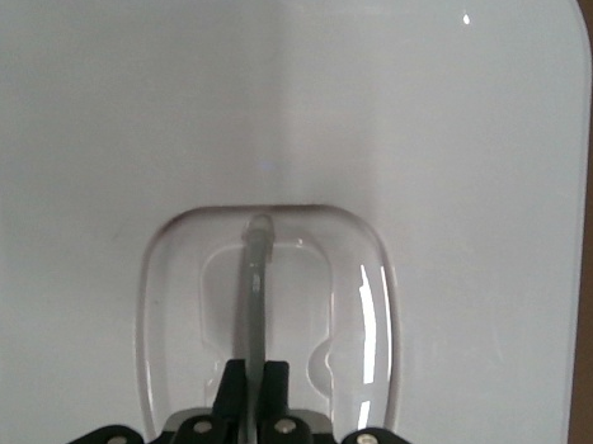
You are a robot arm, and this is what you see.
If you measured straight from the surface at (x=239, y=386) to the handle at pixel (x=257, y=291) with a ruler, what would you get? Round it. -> 4 cm.
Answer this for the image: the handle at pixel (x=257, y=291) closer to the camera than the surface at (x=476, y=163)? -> Yes.
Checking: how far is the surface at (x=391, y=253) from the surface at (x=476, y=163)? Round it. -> 7 cm.
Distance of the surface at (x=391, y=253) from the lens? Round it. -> 19 cm.
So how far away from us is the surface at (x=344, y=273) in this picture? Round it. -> 19 cm.
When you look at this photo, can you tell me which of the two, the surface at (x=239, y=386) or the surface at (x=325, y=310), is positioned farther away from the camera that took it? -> The surface at (x=325, y=310).
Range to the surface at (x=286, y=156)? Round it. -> 21 cm.
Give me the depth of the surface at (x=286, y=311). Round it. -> 18 cm.
